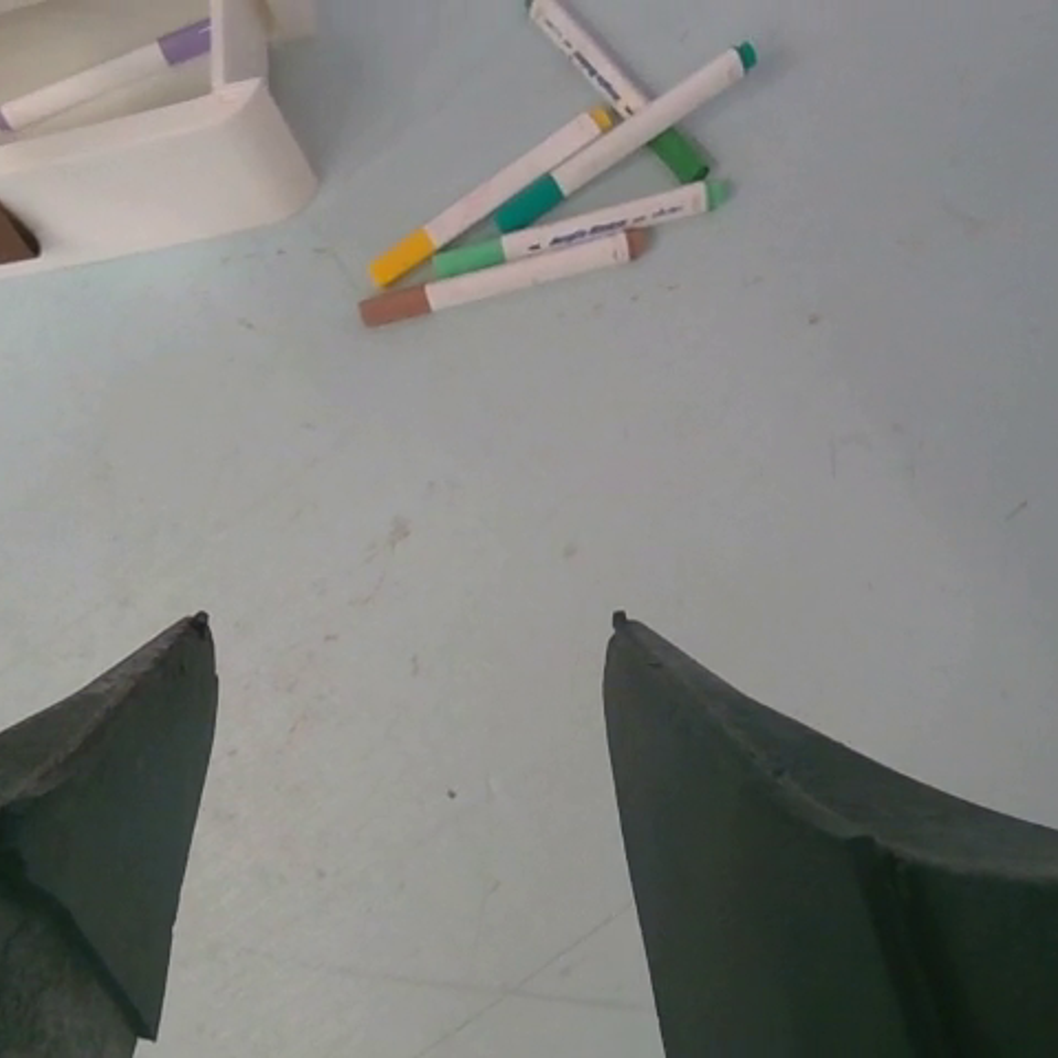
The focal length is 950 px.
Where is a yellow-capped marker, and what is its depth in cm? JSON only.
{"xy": [466, 214], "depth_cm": 41.2}
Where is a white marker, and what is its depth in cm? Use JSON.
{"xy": [724, 71], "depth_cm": 38.7}
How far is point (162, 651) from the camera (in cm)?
12.3
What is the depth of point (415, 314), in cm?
41.5
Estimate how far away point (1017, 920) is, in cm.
4.7
